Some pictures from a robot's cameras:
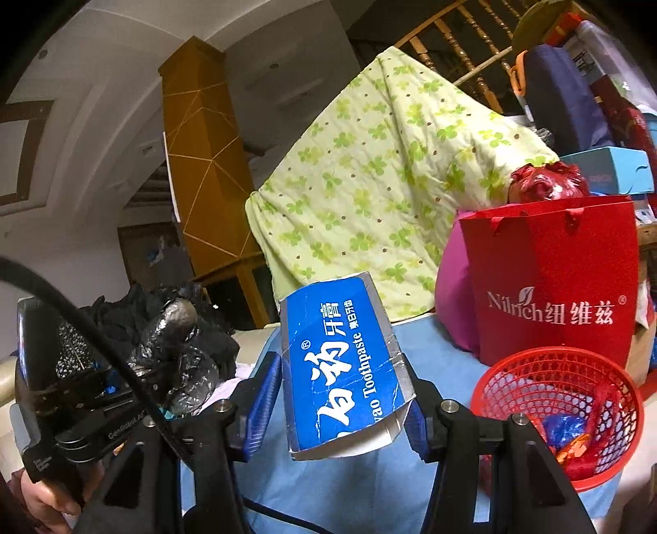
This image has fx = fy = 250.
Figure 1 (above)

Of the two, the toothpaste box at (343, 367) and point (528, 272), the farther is point (528, 272).
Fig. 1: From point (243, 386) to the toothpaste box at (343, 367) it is four centimetres.
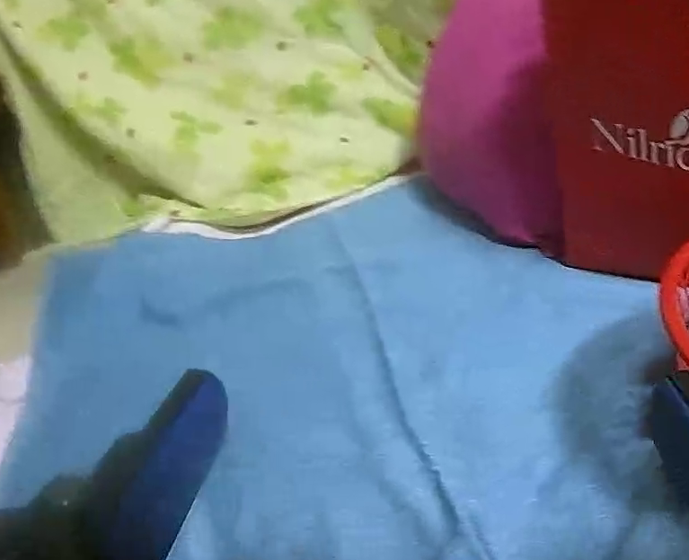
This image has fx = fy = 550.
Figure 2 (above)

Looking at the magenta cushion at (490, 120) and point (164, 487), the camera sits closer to point (164, 487).
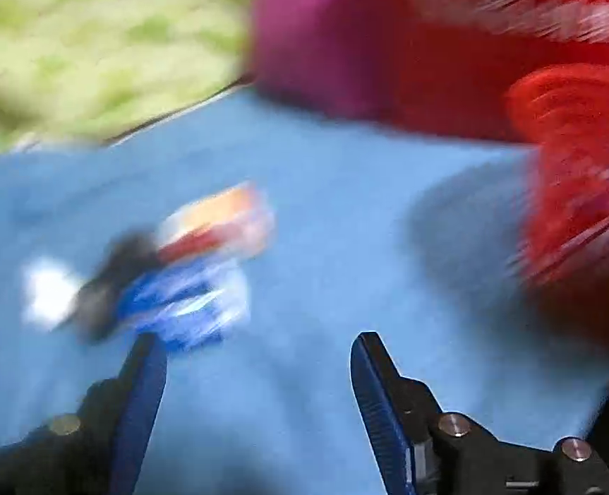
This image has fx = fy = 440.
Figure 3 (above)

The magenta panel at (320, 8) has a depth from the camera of fifty centimetres.
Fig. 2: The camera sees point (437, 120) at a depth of seventy-five centimetres.
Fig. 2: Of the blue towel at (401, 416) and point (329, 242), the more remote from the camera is point (329, 242).
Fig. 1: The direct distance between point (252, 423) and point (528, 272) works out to thirty-nine centimetres.
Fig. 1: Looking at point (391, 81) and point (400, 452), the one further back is point (391, 81).
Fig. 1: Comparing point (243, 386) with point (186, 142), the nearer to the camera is point (243, 386).
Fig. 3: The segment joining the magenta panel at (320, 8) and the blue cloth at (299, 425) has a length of forty-nine centimetres.
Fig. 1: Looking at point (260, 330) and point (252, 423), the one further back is point (260, 330).
